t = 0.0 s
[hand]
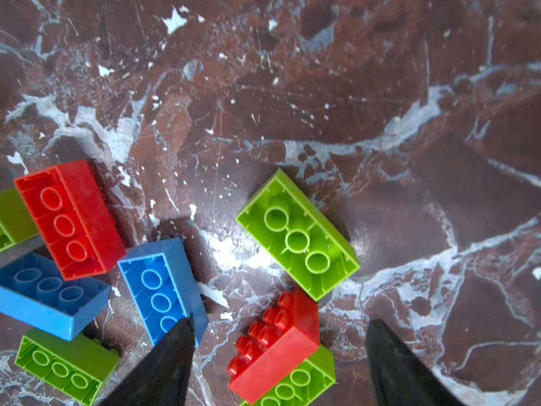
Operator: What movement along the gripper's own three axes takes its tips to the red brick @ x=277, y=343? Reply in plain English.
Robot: 2 millimetres to the right, 48 millimetres down and 26 millimetres forward, relative to the hand.
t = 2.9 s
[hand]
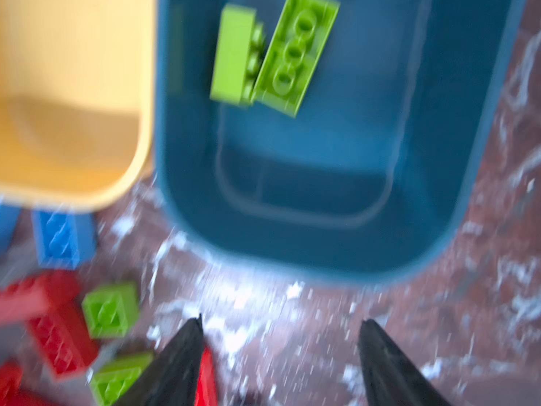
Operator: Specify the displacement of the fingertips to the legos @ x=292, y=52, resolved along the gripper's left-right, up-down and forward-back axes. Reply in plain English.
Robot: 12 millimetres to the right, 90 millimetres up and 116 millimetres forward, relative to the hand.
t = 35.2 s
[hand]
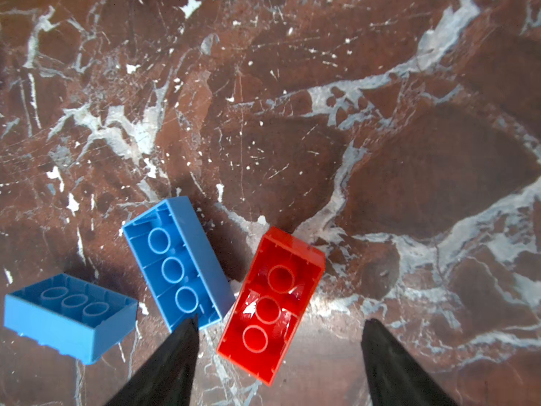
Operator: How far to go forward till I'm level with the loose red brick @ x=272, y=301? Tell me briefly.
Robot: About 23 millimetres, forward only.
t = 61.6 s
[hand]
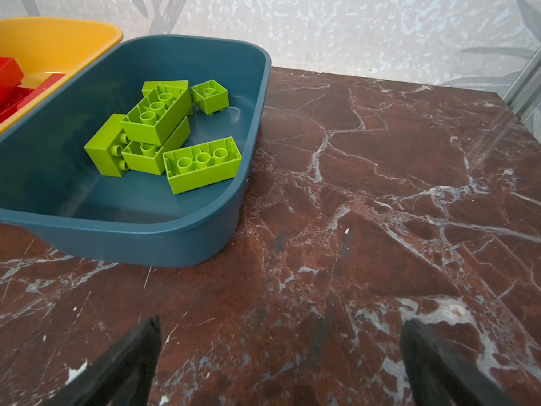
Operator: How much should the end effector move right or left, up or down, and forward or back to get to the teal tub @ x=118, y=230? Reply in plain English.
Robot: Estimate: 77 millimetres to the left, 16 millimetres up and 39 millimetres forward.
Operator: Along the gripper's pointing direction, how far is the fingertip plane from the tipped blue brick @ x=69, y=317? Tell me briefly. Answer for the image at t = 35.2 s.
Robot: 32 millimetres.
